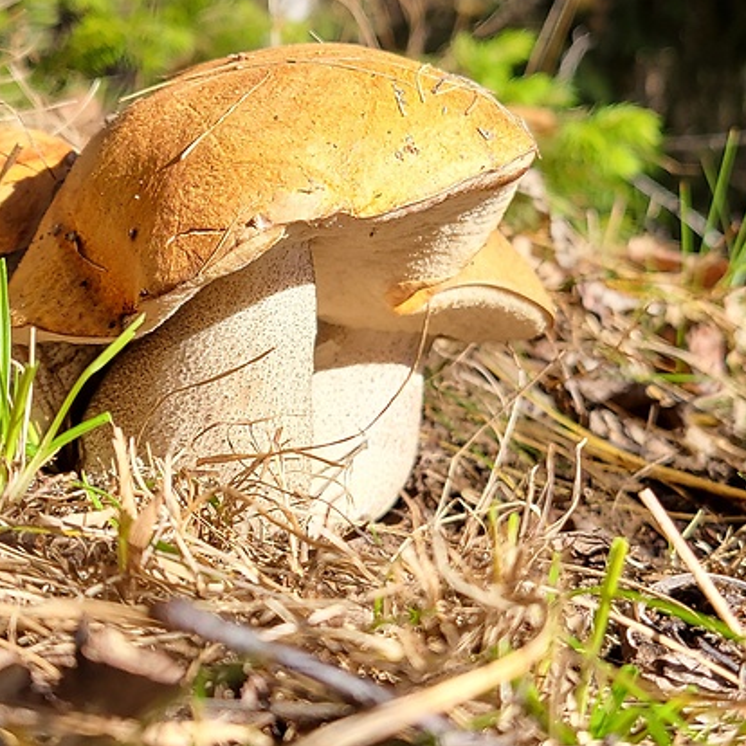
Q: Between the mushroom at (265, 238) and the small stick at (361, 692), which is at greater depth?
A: the mushroom
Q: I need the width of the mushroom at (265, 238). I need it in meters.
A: ~0.134 metres
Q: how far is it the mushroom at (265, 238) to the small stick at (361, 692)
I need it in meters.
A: ~0.128 metres
